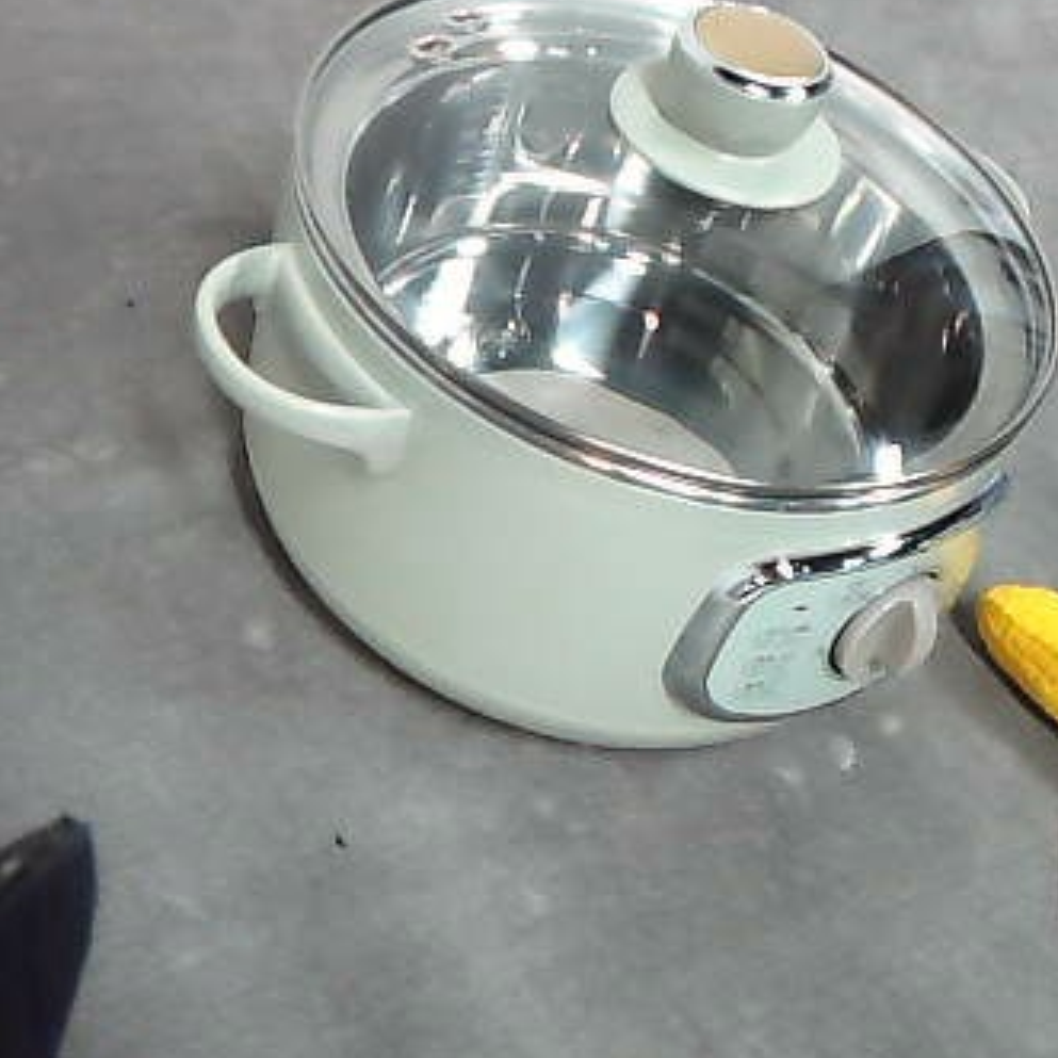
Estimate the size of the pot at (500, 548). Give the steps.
Actual size ≈ 21.9 cm
Edge pixels: (289, 184), (976, 547)
Size in the image = √((976 − 289)² + (547 − 184)²) = 777 px
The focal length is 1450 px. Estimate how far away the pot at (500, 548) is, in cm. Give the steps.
Depth = focal length × actual size / size in the image = 1450 × 21.9 / 777 = 40.9 cm
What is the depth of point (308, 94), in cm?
42.3
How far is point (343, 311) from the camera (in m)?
0.382
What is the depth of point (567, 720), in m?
0.438
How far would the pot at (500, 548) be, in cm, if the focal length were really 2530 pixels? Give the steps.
Depth = focal length × actual size / size in the image = 2530 × 21.9 / 777 = 71.3 cm
